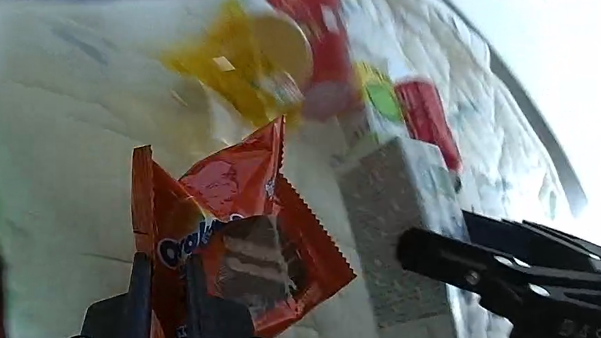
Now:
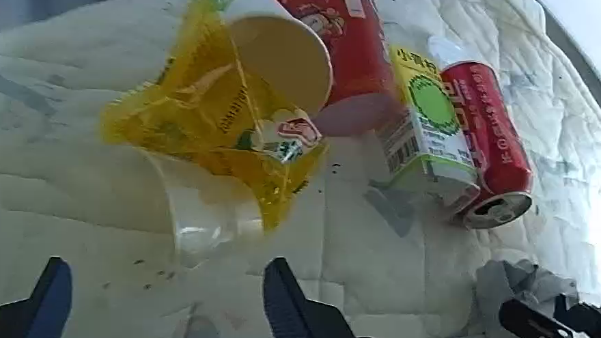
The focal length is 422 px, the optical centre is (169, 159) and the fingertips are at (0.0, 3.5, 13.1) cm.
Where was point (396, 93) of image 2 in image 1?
[356, 87]
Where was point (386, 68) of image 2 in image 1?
[350, 69]
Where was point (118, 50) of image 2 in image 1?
[153, 32]
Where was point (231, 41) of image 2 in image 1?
[252, 26]
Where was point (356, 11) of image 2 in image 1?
[332, 29]
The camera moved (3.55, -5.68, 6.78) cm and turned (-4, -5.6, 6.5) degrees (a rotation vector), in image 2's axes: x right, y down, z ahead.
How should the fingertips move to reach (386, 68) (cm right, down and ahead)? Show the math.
Same point in image 1: (350, 69)
Lens distortion: too large to triangulate
Estimated depth ≈ 20.8 cm
Right of the camera ≈ 12.0 cm
Down from the camera ≈ -5.1 cm
Offset = (right, down, depth) − fingertips = (12.0, -5.1, 20.8) − (0.0, 3.5, 13.1) = (12.0, -8.6, 7.7) cm
If I closed now, would that point be between the fingertips? no
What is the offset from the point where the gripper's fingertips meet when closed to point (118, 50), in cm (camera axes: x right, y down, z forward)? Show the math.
Same point in image 1: (153, 32)
Lens distortion: small
Without the rotation = (153, 32) rotated by (4, 5.6, -6.5) degrees = (178, 0)
Shift in x = 178 − 118 = 60 px
Pixels from centre = 178 − 169 = 9 px
Depth = (focal length × move right − pixels from centre × move ahead) ÷ shift = (422 × 3.55 − 9 × 6.78) ÷ 60 = (1498.1 − 61.02) ÷ 60 = 1437.08 ÷ 60 = 24.0 cm
Right of the camera ≈ -3.0 cm
Down from the camera ≈ -6.4 cm
Offset = (right, down, depth) − fingertips = (-3.0, -6.4, 24.0) − (0.0, 3.5, 13.1) = (-3.0, -9.9, 10.9) cm
If I closed now, would that point be between the fingertips? no
